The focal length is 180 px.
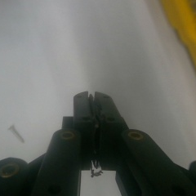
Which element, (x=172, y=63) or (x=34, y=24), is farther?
(x=172, y=63)

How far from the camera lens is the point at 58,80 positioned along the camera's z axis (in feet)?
0.703

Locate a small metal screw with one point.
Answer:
[96, 171]

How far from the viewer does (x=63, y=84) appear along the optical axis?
21.5 centimetres

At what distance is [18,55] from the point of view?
0.686 ft

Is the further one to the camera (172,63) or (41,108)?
(172,63)

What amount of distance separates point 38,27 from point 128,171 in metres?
0.208

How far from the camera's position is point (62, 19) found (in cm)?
22.3

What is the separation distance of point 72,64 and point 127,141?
0.164 meters

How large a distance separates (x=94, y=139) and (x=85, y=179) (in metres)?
0.148

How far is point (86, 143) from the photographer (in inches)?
3.19

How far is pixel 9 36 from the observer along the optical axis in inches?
8.25

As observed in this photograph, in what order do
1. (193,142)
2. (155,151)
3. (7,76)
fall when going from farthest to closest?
(193,142) > (7,76) > (155,151)

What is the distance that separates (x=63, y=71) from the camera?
8.51 inches

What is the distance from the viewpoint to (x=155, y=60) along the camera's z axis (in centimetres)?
23.6

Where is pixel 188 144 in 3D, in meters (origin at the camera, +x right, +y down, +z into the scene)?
(0.108, 0.056, 0.231)

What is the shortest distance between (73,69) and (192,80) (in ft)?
0.493

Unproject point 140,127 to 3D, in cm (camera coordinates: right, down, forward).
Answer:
(5.1, 3.6, 22.4)
